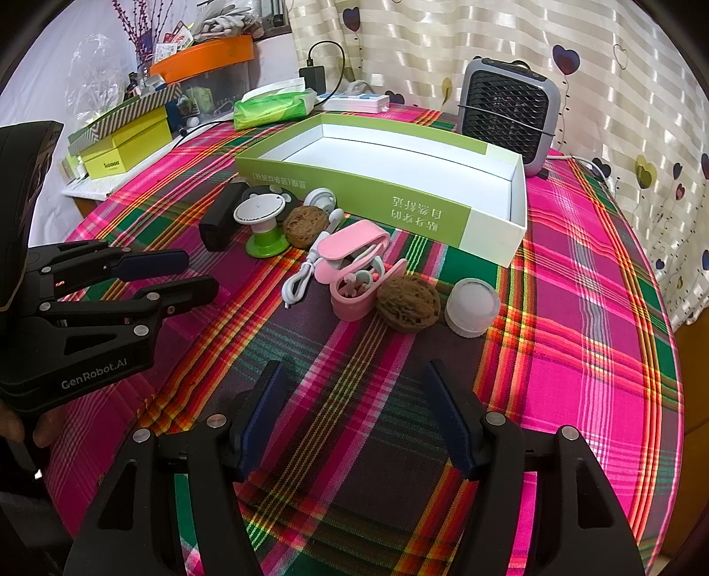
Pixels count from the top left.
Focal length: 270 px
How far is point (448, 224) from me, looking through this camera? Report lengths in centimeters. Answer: Its depth is about 16.3 centimeters.
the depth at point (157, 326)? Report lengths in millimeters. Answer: Depth: 103 millimeters.
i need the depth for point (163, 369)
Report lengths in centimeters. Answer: I'd say 12.4 centimeters.
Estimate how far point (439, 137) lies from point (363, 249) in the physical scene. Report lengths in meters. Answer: About 0.193 meters, straight-line.
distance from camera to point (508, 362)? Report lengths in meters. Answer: About 0.123 meters.
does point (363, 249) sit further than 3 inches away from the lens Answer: yes
